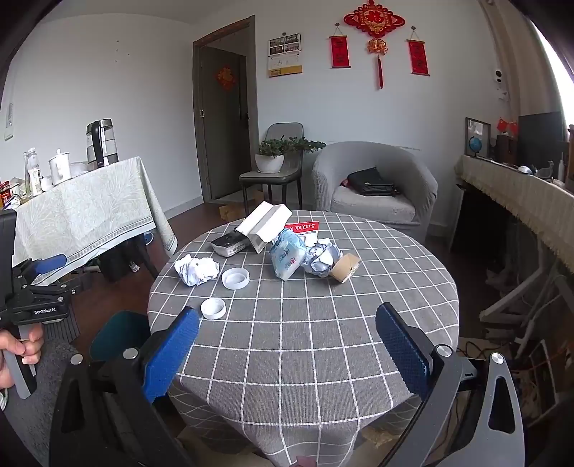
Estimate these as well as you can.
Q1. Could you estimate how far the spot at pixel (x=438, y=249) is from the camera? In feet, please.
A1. 4.4

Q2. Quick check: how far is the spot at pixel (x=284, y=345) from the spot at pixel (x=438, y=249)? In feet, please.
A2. 5.2

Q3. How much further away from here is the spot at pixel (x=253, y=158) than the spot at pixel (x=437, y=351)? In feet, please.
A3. 9.7

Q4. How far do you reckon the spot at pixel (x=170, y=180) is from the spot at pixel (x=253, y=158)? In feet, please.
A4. 4.4

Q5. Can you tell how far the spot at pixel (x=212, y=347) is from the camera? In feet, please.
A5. 0.7

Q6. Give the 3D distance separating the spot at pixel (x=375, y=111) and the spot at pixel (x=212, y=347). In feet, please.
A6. 5.8

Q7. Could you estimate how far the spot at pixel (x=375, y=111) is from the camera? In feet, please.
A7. 4.4

